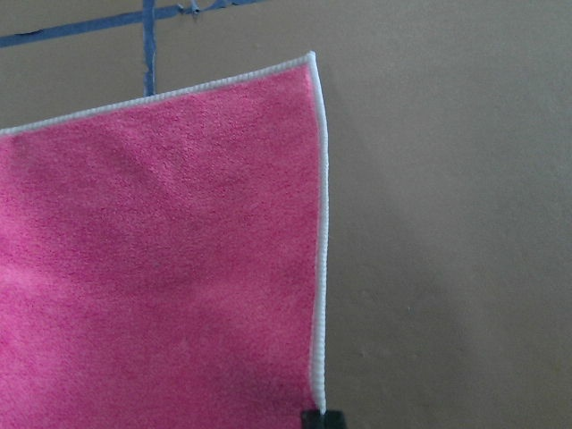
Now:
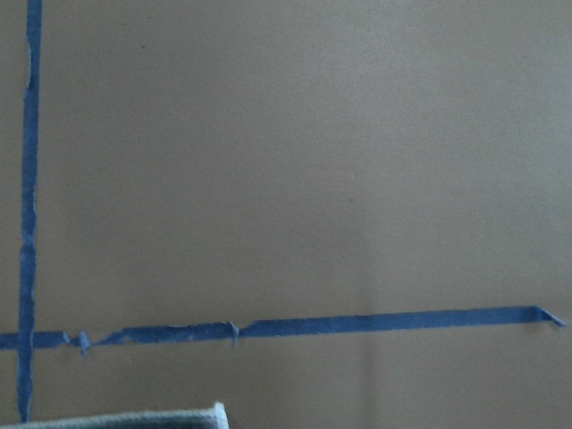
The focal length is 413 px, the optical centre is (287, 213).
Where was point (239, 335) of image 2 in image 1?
out of view
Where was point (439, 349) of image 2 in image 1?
out of view
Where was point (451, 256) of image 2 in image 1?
out of view
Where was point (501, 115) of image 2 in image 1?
out of view
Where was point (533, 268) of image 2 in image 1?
out of view
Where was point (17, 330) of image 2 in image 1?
[141, 8]
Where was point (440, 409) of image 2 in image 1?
[498, 25]
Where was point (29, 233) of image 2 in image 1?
out of view
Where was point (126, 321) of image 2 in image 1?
out of view
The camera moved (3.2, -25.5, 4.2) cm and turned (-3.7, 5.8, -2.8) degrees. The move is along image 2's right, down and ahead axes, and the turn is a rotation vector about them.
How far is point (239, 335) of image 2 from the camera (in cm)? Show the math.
In image 1: out of view, so can't triangulate
Depth ≈ 25.0 cm
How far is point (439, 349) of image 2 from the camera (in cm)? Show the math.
In image 1: out of view, so can't triangulate
Depth ≈ 24.7 cm
